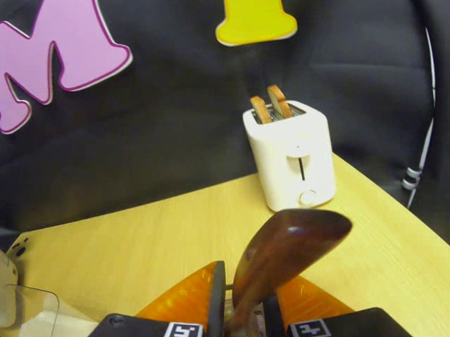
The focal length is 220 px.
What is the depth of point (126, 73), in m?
0.338
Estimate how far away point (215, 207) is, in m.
0.455
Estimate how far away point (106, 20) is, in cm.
25.8
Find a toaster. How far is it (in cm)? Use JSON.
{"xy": [290, 155], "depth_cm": 29.8}
